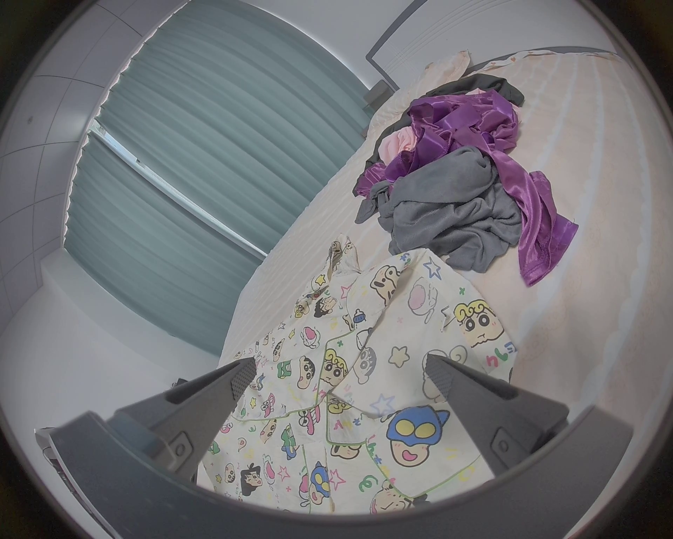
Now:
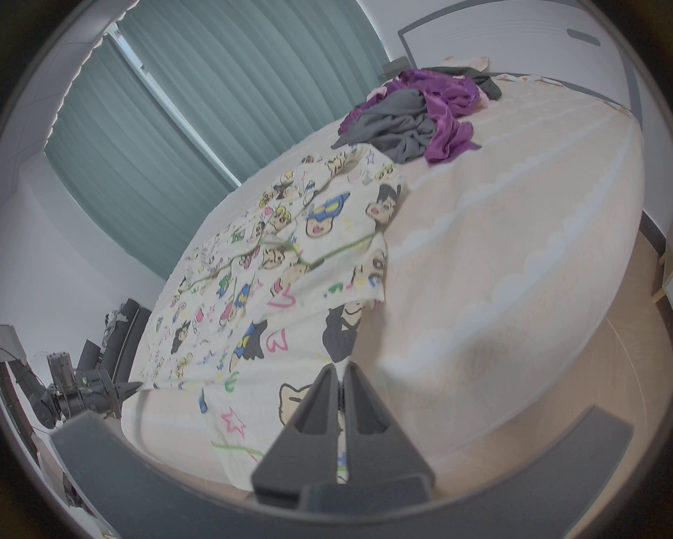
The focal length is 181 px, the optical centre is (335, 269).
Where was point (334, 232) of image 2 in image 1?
[432, 459]
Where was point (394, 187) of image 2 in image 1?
[504, 374]
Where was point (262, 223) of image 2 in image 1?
[309, 362]
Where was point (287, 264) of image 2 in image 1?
[368, 460]
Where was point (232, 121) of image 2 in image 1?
[240, 195]
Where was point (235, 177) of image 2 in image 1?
[258, 248]
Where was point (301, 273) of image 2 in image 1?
[398, 501]
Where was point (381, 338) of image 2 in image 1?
out of view
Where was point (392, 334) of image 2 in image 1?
out of view
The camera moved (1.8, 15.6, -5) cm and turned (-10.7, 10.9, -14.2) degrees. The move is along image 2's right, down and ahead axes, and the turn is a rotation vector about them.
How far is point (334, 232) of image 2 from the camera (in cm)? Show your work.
In image 1: (432, 459)
Lens distortion: too large to triangulate
Depth ≈ 15.7 cm
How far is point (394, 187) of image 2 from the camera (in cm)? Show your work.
In image 1: (504, 374)
Lens distortion: too large to triangulate
Depth ≈ 16.5 cm
